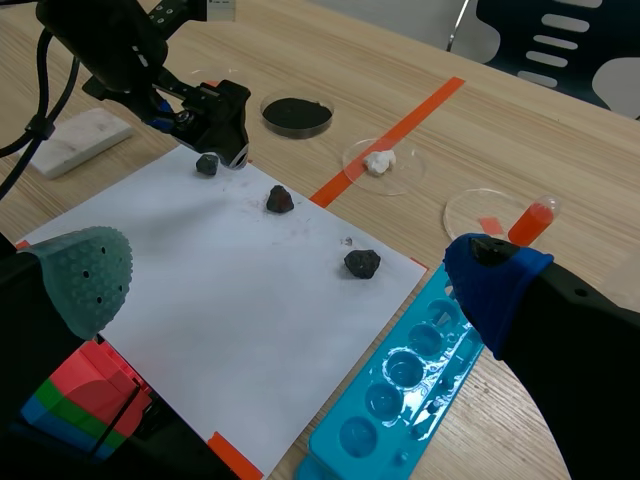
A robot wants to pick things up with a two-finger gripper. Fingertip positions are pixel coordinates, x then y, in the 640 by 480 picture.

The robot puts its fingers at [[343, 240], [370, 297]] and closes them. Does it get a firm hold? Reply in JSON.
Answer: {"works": true}

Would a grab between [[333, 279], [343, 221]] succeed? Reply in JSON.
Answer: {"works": false, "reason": "slips"}

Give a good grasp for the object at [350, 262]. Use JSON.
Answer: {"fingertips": [[361, 286], [362, 247]]}

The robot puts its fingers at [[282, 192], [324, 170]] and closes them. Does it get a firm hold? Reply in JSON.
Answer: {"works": false, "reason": "finger_hits_object"}

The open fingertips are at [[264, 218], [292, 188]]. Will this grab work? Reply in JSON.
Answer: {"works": true}

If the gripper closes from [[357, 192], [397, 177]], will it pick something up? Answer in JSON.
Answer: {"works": false, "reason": "misses"}

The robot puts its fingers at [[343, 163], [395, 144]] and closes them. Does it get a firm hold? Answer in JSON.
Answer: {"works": false, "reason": "slips"}

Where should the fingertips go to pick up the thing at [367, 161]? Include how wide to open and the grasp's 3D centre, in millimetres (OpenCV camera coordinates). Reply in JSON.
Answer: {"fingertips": [[353, 174], [407, 155]], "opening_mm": 70, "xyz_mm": [58, -78, 421]}

